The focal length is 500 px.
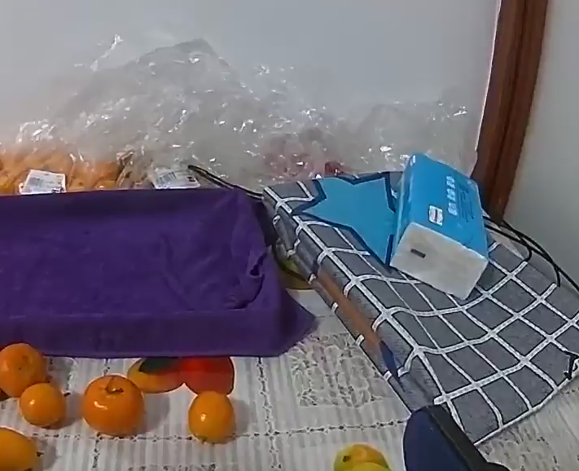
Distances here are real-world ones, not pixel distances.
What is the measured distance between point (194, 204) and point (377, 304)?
24.6cm

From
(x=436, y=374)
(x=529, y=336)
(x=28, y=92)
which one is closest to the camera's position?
(x=436, y=374)

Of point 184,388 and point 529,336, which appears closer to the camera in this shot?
point 184,388

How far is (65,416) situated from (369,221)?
0.353 m

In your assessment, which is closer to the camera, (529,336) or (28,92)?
(529,336)

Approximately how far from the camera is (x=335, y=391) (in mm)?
378

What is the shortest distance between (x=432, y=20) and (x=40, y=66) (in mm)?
545

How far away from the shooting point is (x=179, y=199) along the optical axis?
0.543 metres

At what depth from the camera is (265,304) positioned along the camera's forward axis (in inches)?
16.13

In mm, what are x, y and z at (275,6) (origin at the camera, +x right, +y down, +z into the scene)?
(-8, -298, 609)

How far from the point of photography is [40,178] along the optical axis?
55.5 cm

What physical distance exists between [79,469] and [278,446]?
0.138 metres

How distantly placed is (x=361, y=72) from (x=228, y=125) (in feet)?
0.678

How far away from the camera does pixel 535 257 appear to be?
0.615 metres

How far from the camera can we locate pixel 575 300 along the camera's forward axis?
45.0cm

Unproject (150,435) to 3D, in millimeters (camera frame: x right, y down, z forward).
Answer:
(-94, 140, 320)

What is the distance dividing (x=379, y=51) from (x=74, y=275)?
498mm

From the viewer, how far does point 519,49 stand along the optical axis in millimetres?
652

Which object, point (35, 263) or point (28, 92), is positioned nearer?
point (35, 263)

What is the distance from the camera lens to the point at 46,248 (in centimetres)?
47.8

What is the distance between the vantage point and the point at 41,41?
56.3 centimetres

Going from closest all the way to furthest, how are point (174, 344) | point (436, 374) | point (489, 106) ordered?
point (436, 374) → point (174, 344) → point (489, 106)

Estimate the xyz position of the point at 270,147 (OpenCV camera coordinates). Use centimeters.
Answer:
(-2.2, -11.2, 64.0)
